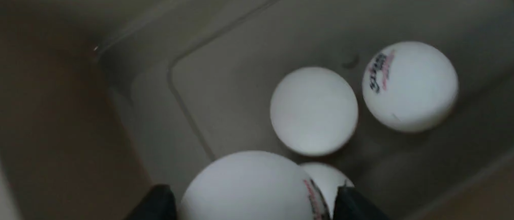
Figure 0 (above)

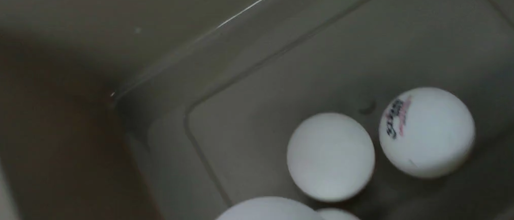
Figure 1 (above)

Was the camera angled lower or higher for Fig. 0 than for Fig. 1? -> lower
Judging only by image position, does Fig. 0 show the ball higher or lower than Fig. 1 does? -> higher
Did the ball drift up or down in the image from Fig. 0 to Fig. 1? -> down
